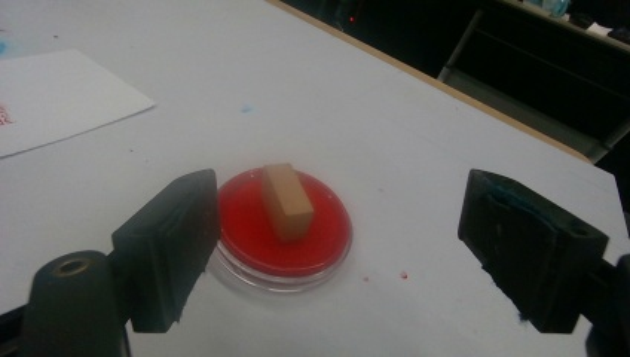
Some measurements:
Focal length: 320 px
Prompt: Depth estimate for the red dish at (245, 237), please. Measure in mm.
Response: 163

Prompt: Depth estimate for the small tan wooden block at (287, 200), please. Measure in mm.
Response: 156

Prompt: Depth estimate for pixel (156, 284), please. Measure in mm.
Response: 64

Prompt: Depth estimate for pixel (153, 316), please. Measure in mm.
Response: 65

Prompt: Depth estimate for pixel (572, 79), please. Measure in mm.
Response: 1362

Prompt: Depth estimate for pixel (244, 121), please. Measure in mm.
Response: 262

